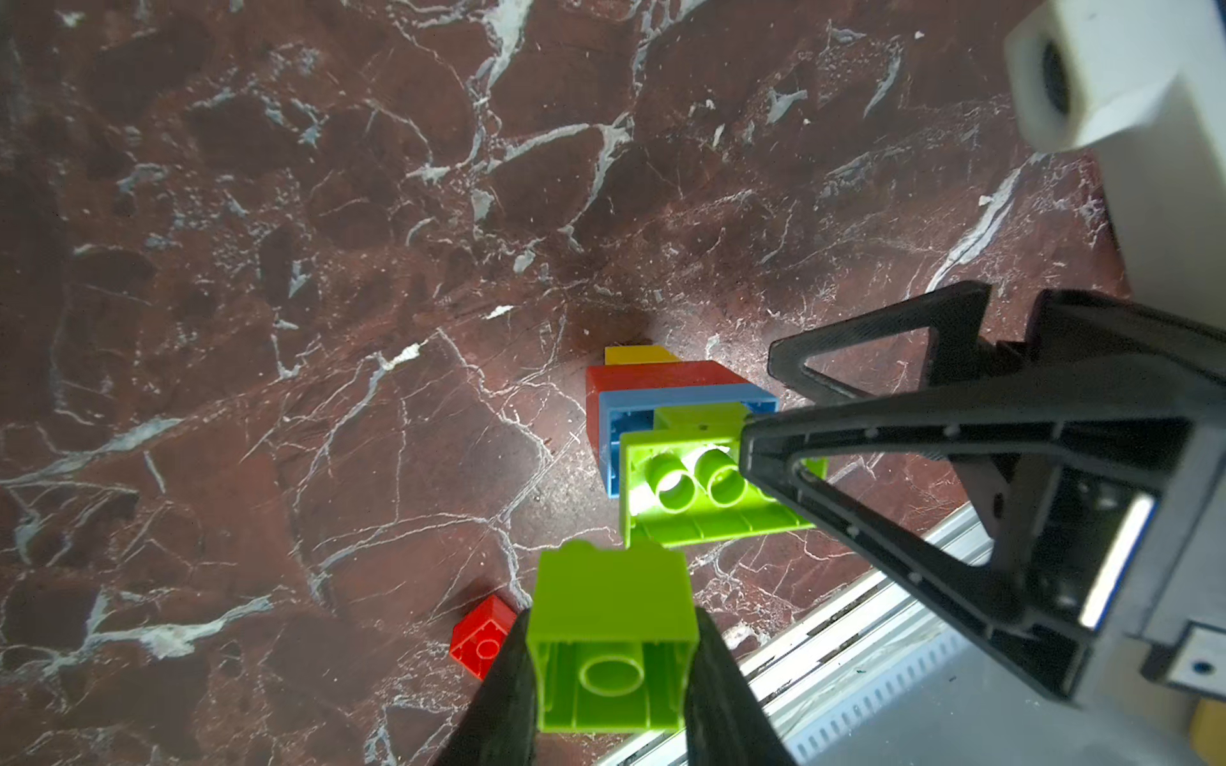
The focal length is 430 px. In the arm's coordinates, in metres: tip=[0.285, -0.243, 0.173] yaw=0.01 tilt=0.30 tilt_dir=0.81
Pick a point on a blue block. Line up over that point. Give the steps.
Blue block: at (628, 408)
Going straight down, the gripper lands at: (613, 625)
Offset right in the picture ≈ 0.018 m
Offset up in the picture ≈ 0.028 m
Picture right, in the arm's axes = (cos(yaw), sin(yaw)) = (cos(0.01), sin(0.01)) = (1.000, 0.010)
Picture up, in the arm's axes = (-sin(yaw), cos(yaw)) = (-0.010, 1.000)
Move = offset right × picture right + offset up × picture up = 0.018 × (1.000, 0.010) + 0.028 × (-0.010, 1.000) = (0.018, 0.028) m
Goal = tip + move = (0.285, -0.243) + (0.018, 0.028) = (0.303, -0.215) m
Length of the move = √(0.018² + 0.028²) = 0.033 m
Lined up already (within 0.02 m)? 0.033 ≥ 0.02, so no
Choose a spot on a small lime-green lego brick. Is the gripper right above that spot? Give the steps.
Small lime-green lego brick: at (610, 623)
Going straight down, the gripper lands at: (613, 625)
Offset right in the picture ≈ -0.003 m
Offset up in the picture ≈ 0.012 m
Picture right, in the arm's axes = (cos(yaw), sin(yaw)) = (cos(0.01), sin(0.01)) = (1.000, 0.010)
Picture up, in the arm's axes = (-sin(yaw), cos(yaw)) = (-0.010, 1.000)
Move = offset right × picture right + offset up × picture up = -0.003 × (1.000, 0.010) + 0.012 × (-0.010, 1.000) = (-0.003, 0.012) m
Goal = tip + move = (0.285, -0.243) + (-0.003, 0.012) = (0.282, -0.231) m
Length of the move = √((-0.003)² + 0.012²) = 0.012 m
Lined up (within 0.02 m)? 0.012 < 0.02, so yes
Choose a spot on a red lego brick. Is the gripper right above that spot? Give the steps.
Red lego brick: at (479, 636)
Going straight down, the gripper lands at: (613, 625)
Offset right in the picture ≈ -0.050 m
Offset up in the picture ≈ -0.126 m
Picture right, in the arm's axes = (cos(yaw), sin(yaw)) = (cos(0.01), sin(0.01)) = (1.000, 0.010)
Picture up, in the arm's axes = (-sin(yaw), cos(yaw)) = (-0.010, 1.000)
Move = offset right × picture right + offset up × picture up = -0.050 × (1.000, 0.010) + (-0.126) × (-0.010, 1.000) = (-0.049, -0.127) m
Goal = tip + move = (0.285, -0.243) + (-0.049, -0.127) = (0.236, -0.370) m
Length of the move = √((-0.049)² + (-0.127)²) = 0.136 m
Lined up (within 0.02 m)? 0.136 ≥ 0.02, so no
